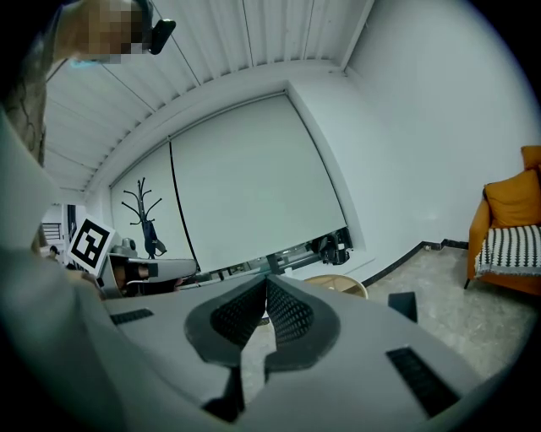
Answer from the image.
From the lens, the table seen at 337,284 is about 0.81 meters away.
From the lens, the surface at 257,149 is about 1.33 meters away.
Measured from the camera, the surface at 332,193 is 1.27 meters away.
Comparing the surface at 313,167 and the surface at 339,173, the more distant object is the surface at 313,167.
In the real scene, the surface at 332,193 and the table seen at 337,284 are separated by 0.89 meters, point to point.
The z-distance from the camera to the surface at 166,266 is 0.14 meters.
